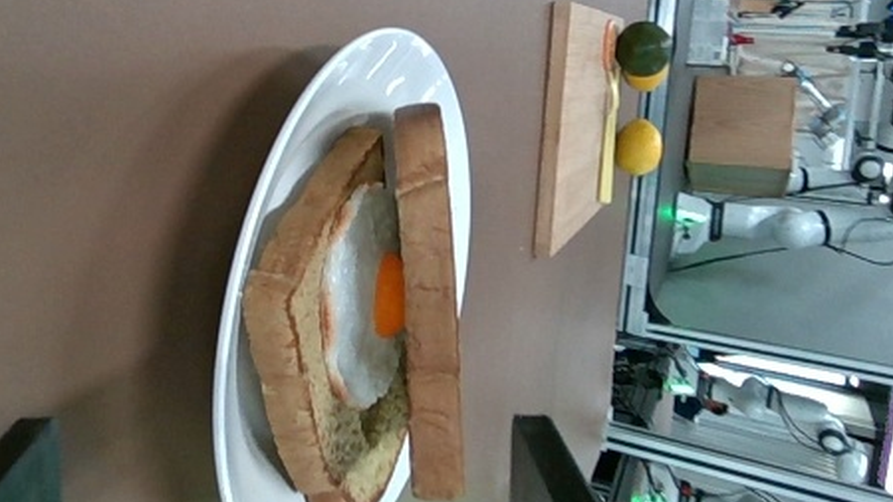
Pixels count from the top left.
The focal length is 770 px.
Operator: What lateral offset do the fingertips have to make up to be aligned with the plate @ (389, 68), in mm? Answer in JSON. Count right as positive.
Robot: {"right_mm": 33}
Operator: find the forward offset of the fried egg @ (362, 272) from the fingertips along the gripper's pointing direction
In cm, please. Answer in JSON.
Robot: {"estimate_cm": 13.1}
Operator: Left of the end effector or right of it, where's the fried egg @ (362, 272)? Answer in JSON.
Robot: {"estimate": "right"}
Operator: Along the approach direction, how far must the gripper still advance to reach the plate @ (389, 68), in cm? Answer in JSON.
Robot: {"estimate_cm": 16.6}
